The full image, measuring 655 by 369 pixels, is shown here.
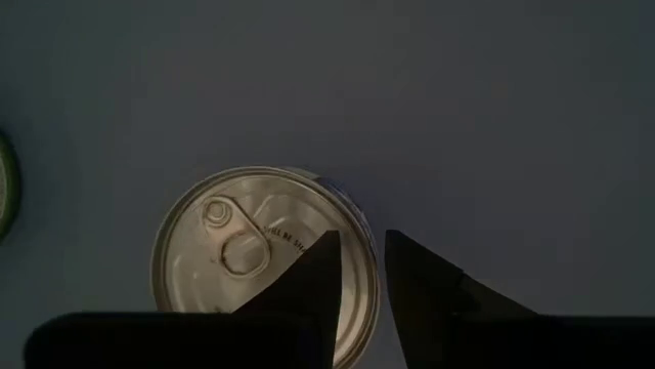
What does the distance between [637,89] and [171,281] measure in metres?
0.18

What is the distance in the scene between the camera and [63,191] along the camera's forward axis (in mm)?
166

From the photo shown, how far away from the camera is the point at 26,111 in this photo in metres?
0.17

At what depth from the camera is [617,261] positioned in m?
0.13

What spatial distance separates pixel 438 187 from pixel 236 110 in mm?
93

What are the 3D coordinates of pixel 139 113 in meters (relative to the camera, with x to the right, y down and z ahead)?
(-0.089, -0.034, 0.155)

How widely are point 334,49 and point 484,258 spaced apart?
0.348 feet

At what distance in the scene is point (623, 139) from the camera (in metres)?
0.12

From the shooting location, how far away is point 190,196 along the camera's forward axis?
0.11 m

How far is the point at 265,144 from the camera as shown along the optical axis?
0.15 m

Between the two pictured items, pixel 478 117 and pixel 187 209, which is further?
pixel 478 117

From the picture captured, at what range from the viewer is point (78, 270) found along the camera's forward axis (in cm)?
16.8

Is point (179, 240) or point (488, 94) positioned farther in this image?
point (488, 94)

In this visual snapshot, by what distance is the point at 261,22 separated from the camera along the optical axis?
142mm

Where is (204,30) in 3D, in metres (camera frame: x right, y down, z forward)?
(-0.056, -0.069, 0.147)

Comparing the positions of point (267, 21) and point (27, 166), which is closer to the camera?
point (267, 21)

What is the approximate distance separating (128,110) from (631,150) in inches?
8.35

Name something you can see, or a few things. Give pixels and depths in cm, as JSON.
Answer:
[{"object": "tin", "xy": [261, 261], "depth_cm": 10.7}]
